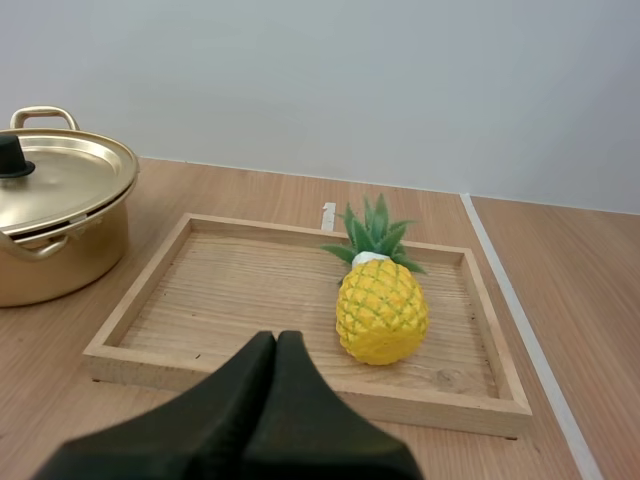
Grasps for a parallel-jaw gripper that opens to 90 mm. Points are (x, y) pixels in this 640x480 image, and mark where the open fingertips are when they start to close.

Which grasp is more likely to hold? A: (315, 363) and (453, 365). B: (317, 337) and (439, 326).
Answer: B

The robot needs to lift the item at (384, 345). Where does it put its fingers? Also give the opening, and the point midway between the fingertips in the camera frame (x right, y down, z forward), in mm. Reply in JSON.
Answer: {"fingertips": [[320, 301], [442, 334]], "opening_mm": 80, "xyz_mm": [37, 47, 250]}

